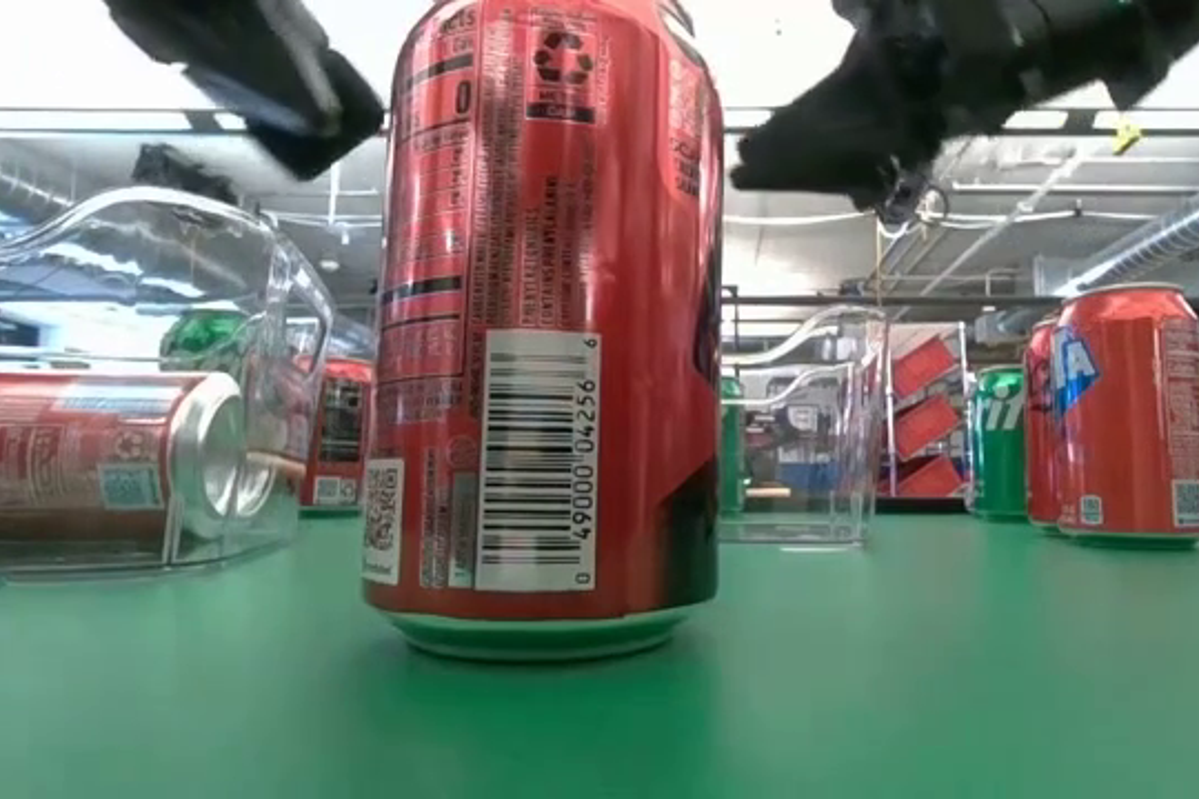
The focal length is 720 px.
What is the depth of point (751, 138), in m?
0.34
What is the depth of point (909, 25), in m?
0.34
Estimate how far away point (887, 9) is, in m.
0.36
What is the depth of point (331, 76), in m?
0.36
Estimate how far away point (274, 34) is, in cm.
26.3
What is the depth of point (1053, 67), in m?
0.35
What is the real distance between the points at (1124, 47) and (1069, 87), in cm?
2.8
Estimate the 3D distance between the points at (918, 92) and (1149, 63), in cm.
13.2
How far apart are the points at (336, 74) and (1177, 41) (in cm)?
42.6
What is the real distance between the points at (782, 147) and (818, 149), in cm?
1.7
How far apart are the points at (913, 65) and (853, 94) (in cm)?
3.1
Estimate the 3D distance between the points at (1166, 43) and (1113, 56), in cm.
2.8
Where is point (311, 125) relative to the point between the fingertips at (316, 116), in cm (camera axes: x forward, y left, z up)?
0.0, 0.2, -0.3
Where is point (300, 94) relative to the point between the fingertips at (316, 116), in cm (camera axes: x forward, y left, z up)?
-0.4, 0.4, 0.7
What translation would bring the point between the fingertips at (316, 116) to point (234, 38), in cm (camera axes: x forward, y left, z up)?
-0.4, 2.8, 2.7
